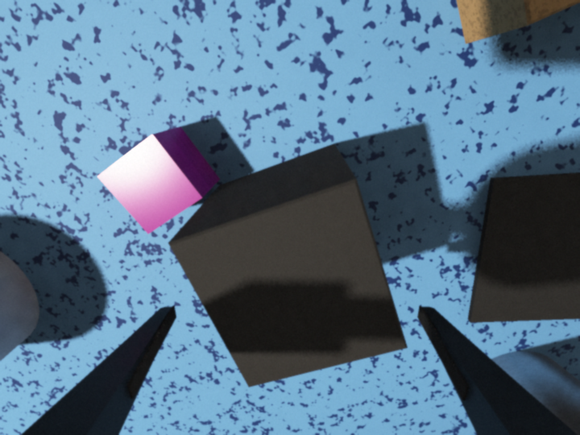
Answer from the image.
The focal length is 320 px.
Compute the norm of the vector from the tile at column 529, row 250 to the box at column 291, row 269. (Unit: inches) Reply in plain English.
5.6 inches

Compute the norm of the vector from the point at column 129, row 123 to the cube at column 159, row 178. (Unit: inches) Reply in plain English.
1.7 inches

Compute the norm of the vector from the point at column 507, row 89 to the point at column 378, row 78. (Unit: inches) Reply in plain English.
2.3 inches

